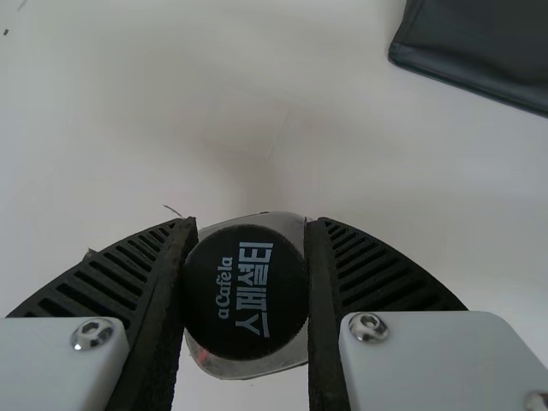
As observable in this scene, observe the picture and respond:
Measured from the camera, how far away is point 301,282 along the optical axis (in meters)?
0.09

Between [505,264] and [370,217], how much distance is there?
0.11m

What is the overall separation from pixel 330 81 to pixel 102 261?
261mm

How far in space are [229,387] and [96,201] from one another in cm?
18.3

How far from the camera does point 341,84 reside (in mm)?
297

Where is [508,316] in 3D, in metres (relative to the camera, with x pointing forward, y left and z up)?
(0.248, -0.174, -0.083)

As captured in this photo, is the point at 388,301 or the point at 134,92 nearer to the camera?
the point at 388,301

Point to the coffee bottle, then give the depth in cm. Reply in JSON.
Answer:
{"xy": [246, 291], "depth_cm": 9.2}

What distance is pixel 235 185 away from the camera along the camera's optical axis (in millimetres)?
280

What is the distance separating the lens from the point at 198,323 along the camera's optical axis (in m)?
0.09

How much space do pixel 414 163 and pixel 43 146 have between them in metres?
0.32

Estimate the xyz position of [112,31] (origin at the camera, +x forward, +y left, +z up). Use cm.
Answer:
(32.0, 15.6, 16.7)

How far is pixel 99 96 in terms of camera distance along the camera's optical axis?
0.30 meters

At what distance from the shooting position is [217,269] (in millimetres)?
94

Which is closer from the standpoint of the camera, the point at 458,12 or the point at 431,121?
the point at 458,12

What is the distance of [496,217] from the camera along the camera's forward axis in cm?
26.5

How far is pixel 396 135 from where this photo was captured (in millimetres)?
284

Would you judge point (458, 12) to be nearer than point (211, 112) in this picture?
Yes
